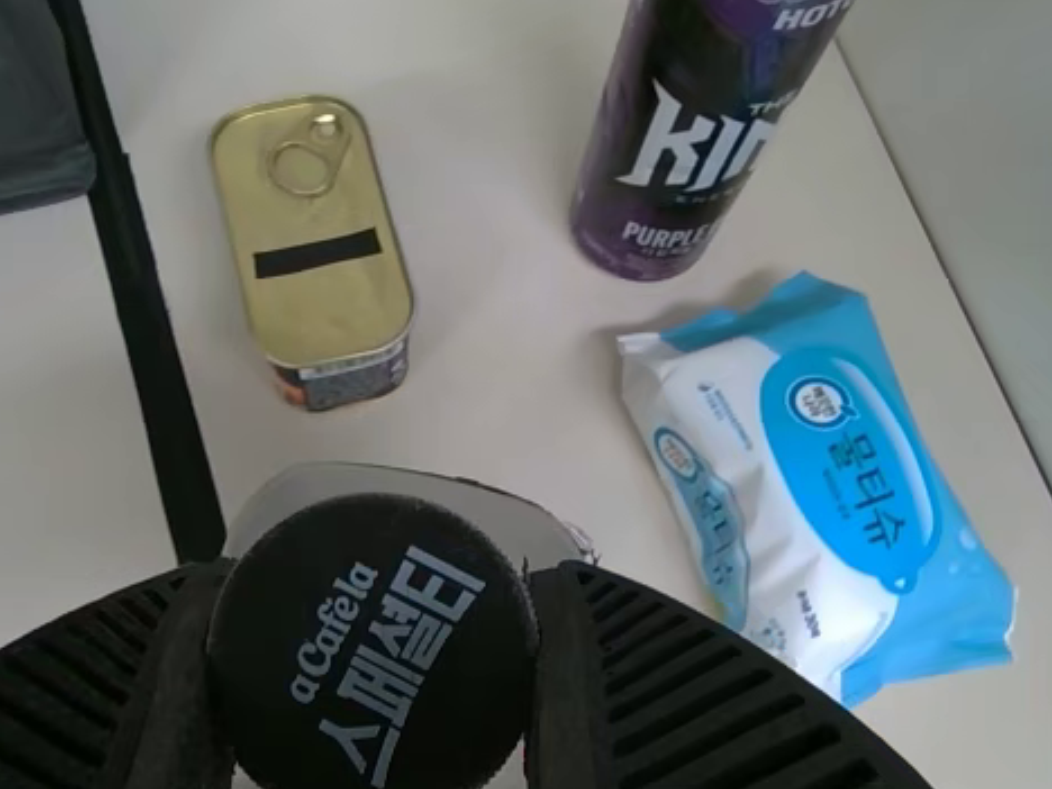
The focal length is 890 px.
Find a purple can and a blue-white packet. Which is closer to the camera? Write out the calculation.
Purple can: at (711, 64), depth ≈ 23.7 cm
Blue-white packet: at (841, 554), depth ≈ 27.2 cm
Comparison: 23.7 < 27.2
Answer: purple can
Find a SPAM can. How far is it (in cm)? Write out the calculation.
Location: (297, 180)
Endpoints: (279, 102), (354, 401)
Span in pixels = √((354 - 279)² + (401 - 102)²) = 308 px
True span ≈ 10.8 cm
Depth = focal length × true span / span in pixels = 890 × 10.8 / 308 = 31.2 cm
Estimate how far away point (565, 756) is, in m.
0.082
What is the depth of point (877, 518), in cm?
27.4
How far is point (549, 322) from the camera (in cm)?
34.7
